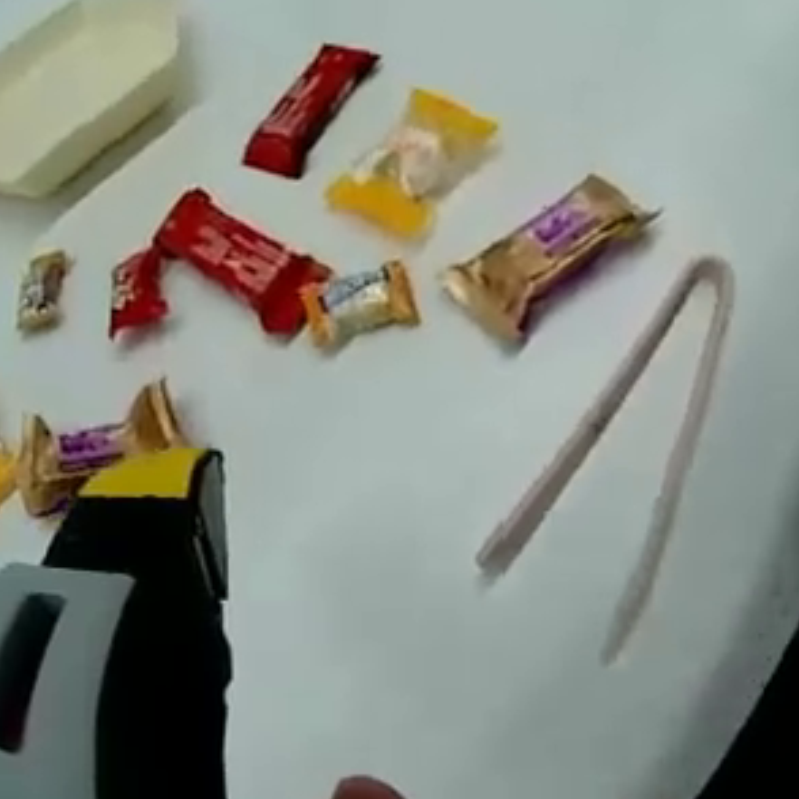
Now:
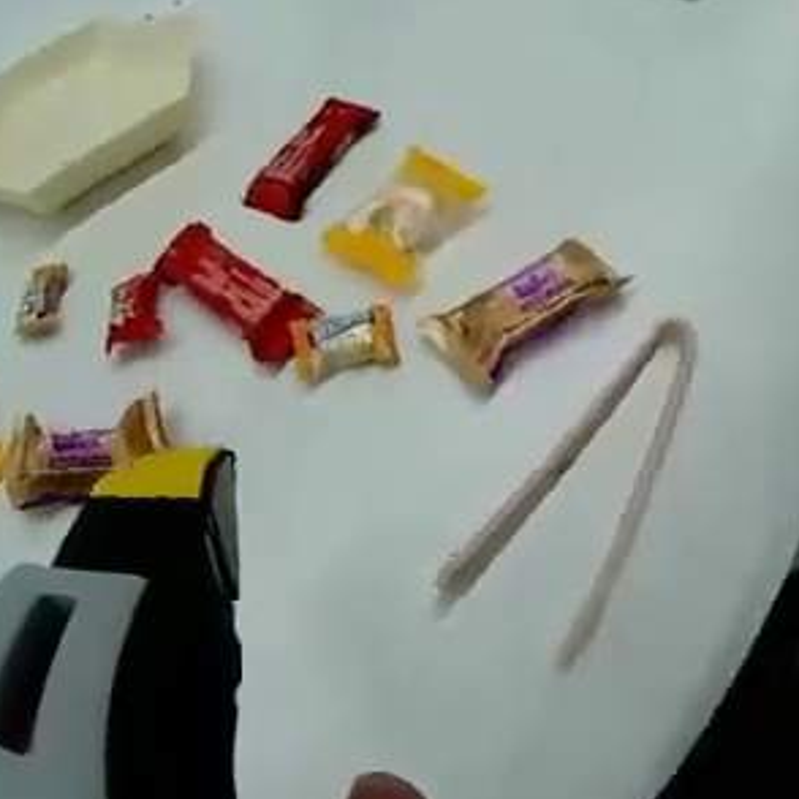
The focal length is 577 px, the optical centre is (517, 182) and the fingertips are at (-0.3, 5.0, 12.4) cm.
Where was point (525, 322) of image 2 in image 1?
[551, 268]
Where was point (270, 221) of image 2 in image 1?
[271, 180]
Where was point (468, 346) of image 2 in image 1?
[491, 297]
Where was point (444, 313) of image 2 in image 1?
[463, 264]
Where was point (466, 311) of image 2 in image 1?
[485, 259]
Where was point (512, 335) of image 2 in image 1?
[538, 283]
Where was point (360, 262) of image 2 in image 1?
[368, 214]
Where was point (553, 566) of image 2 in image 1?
[597, 534]
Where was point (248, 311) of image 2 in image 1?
[254, 279]
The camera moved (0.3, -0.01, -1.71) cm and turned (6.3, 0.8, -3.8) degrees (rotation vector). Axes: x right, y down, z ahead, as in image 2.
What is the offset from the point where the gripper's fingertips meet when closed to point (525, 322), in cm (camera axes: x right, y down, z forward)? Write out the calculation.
Match in image 1: (551, 268)
Lens distortion: too large to triangulate
Depth by eye ≈ 22.1 cm
Right of the camera = (x - centre x) · depth / focal length = (525 - 517) · 22.1 / 577 = 0.3 cm
Down from the camera = (y - centre y) · depth / focal length = (322 - 182) · 22.1 / 577 = 5.4 cm
Offset = (right, down, depth) - fingertips = (0.3, 5.4, 22.1) - (-0.3, 5.0, 12.4) = (0.6, 0.4, 9.7) cm
Between the fingers? no
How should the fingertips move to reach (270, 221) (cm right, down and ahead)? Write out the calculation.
Match in image 1: (271, 180)
Lens distortion: too large to triangulate
Depth by eye ≈ 27.2 cm
Right of the camera ≈ -12.5 cm
Down from the camera ≈ 2.0 cm
Offset = (right, down, depth) - fingertips = (-12.5, 2.0, 27.2) - (-0.3, 5.0, 12.4) = (-12.2, -3.0, 14.8) cm
Between the fingers? no
